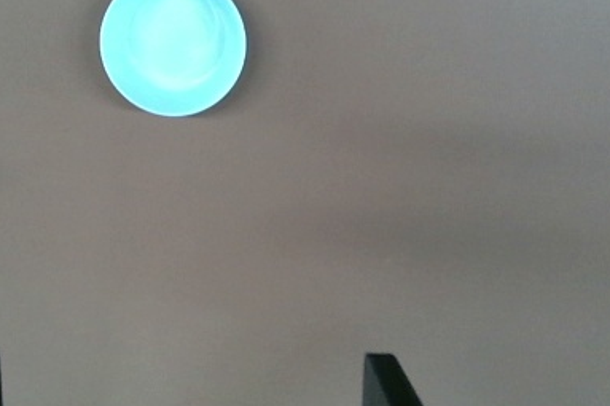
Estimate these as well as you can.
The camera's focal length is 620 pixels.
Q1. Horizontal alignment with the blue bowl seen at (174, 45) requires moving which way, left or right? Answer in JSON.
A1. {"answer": "left"}

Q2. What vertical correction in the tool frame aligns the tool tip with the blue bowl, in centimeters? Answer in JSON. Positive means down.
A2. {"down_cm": -10.1}

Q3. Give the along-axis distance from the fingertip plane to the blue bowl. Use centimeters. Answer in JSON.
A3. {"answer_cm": 39.6}

